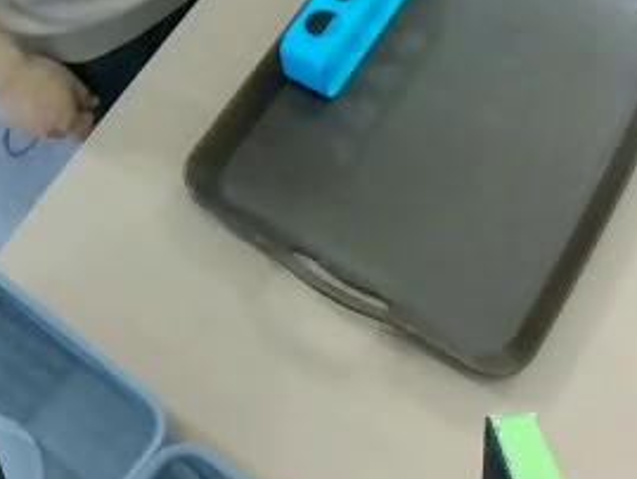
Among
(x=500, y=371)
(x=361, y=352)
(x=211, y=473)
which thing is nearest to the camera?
(x=211, y=473)

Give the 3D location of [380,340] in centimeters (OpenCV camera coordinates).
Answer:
(4.5, 7.1, 60.8)

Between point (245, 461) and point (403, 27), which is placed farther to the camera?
point (403, 27)

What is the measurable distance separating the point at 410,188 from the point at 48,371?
30.0cm

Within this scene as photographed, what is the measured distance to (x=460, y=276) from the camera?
618mm

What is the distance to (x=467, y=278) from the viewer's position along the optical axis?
61.7 cm

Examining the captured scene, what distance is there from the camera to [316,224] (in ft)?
2.09

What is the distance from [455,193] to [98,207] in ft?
0.90

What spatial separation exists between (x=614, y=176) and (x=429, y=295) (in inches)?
6.60

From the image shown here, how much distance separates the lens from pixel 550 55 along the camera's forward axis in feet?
2.23

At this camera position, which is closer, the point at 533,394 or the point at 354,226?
the point at 533,394

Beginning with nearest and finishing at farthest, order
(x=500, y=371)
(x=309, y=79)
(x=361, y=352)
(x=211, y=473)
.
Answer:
(x=211, y=473)
(x=500, y=371)
(x=361, y=352)
(x=309, y=79)

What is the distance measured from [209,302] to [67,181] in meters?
0.16

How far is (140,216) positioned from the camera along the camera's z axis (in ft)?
2.14

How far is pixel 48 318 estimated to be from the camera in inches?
19.22

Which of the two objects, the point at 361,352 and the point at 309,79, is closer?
the point at 361,352

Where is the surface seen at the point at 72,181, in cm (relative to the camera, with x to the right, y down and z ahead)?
(-19.5, -4.6, 66.5)

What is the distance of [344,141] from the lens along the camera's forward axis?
2.171 ft

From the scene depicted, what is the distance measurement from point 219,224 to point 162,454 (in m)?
0.23

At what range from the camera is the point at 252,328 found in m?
0.61

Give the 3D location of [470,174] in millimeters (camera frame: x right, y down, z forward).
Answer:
(116, -48, 645)

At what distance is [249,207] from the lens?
0.65 meters

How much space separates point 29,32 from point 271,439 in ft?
1.44
